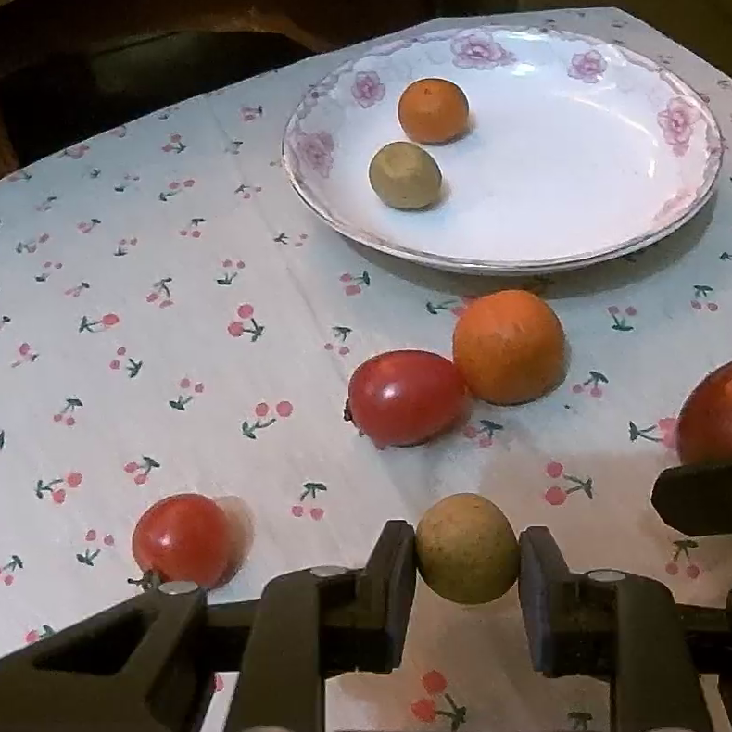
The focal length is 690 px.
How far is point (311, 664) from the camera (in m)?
0.077
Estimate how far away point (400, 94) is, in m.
0.293
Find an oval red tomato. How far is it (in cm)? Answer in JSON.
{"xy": [402, 395], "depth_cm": 20.1}
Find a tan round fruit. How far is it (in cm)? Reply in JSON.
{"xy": [463, 537], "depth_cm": 14.3}
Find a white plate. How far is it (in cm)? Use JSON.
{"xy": [587, 153], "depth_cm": 29.6}
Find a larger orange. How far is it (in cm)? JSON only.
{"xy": [510, 353], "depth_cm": 20.3}
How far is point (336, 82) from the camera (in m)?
0.296
